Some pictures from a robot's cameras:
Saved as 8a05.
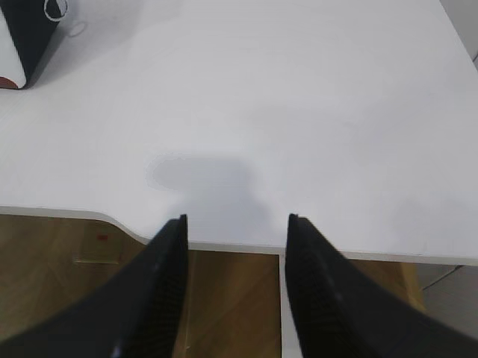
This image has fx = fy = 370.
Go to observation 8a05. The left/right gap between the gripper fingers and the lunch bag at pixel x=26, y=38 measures 0.213 m to the left.
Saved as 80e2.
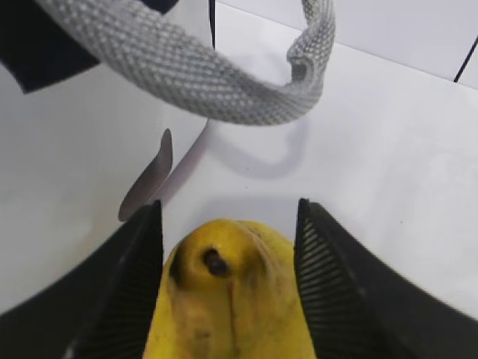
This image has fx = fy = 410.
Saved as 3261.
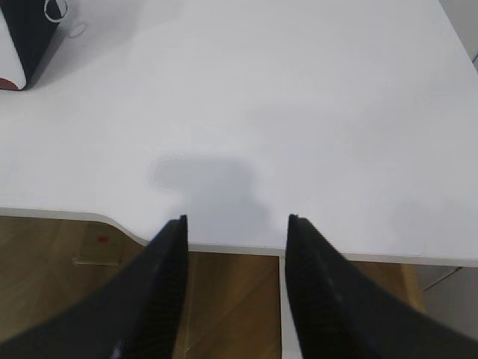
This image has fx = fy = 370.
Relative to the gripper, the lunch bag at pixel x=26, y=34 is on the left.
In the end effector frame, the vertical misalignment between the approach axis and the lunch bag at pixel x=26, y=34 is 0.039 m up.
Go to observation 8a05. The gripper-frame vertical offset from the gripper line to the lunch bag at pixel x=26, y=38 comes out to 0.035 m up.
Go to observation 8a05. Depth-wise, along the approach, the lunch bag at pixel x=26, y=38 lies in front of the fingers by 0.312 m.
